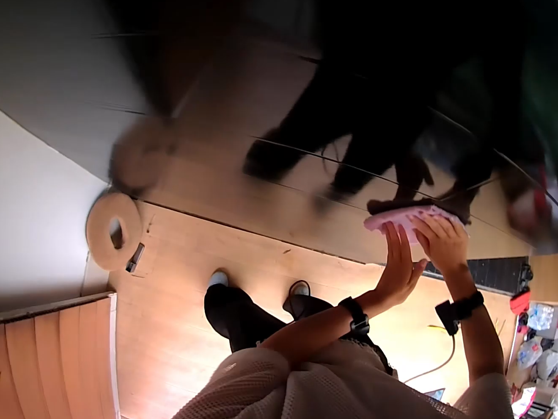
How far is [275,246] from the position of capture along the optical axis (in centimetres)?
128.2

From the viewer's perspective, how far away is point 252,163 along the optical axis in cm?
123.3

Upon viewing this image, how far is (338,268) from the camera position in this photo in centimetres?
132.2

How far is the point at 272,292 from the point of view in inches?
48.14

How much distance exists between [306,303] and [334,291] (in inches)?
8.77

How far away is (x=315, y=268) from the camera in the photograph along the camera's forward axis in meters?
1.299

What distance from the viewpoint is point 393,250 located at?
438mm

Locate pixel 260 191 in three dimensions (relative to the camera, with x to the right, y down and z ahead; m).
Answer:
(-0.090, -0.092, 1.302)

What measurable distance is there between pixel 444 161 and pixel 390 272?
73.50 inches

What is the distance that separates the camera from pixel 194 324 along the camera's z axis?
1.201m

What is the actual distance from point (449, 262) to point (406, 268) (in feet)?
0.274

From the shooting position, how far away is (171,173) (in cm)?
120.0

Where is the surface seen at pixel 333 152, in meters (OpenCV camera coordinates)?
(0.169, -0.176, 0.778)

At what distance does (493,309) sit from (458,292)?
184.8 centimetres

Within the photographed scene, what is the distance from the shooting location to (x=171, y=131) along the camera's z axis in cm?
116.5

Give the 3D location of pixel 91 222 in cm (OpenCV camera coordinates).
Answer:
(-76.1, 4.2, 85.7)
